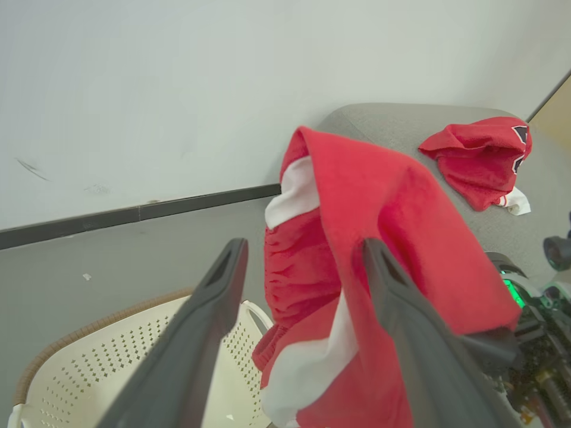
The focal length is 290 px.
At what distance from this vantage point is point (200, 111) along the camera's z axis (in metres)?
0.555

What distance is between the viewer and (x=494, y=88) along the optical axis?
1059mm

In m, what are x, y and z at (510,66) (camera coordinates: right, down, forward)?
(0.831, -0.547, 0.987)

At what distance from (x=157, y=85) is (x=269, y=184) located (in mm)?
404

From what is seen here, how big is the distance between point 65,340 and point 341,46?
25.90 inches

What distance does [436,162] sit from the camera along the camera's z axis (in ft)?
1.703

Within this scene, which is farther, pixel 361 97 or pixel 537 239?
pixel 361 97

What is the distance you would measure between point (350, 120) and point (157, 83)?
0.364 metres

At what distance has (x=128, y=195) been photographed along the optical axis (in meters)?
0.623

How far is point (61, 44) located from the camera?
0.384 meters

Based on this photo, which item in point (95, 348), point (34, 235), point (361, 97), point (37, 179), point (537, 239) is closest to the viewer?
point (95, 348)

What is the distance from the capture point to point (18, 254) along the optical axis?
0.560m

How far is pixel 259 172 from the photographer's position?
0.771 meters

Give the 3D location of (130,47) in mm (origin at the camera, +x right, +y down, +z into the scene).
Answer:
(-221, -238, 425)

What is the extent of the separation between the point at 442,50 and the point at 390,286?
0.904m

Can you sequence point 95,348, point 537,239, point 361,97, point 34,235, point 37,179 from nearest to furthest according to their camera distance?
1. point 95,348
2. point 537,239
3. point 37,179
4. point 34,235
5. point 361,97

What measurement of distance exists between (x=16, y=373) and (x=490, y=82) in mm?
1474

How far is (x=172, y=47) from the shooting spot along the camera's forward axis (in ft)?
1.472

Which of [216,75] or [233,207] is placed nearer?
[216,75]

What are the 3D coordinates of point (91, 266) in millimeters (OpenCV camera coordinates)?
(-366, 100, 583)

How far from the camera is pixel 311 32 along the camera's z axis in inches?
21.00

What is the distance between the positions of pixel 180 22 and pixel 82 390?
54.0 cm
